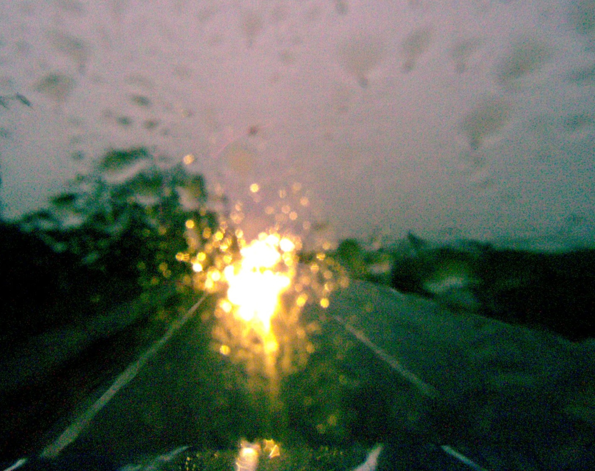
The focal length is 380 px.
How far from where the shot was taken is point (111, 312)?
12.0 meters

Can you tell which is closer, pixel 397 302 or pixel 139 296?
pixel 397 302

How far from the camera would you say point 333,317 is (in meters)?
9.12

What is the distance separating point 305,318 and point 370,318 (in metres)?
1.58

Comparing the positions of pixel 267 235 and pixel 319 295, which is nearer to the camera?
pixel 267 235

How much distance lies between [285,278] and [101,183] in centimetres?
1973

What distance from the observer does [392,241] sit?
2.51 meters

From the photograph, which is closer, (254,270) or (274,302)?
(274,302)

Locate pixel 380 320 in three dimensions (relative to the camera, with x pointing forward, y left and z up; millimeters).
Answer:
(9314, -1909, -2022)

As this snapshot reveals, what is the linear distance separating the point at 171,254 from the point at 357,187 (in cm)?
3227

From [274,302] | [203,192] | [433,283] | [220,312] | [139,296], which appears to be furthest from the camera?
[203,192]

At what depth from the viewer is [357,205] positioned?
8.56ft

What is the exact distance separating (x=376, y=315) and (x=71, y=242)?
51.3 feet

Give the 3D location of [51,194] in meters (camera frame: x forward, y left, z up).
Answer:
(48.31, 33.44, 5.66)

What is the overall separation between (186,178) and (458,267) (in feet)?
119

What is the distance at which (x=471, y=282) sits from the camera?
29142 mm

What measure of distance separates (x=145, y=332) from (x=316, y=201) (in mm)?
6950

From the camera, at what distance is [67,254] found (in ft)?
52.4

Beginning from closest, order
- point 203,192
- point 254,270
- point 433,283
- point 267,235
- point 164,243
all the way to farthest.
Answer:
point 267,235
point 254,270
point 433,283
point 164,243
point 203,192

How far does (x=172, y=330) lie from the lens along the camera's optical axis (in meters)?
7.59

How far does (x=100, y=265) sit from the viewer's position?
17.2 metres

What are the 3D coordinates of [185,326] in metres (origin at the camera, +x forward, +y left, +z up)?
(7.99, 2.45, -1.98)

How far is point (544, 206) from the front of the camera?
2252 millimetres
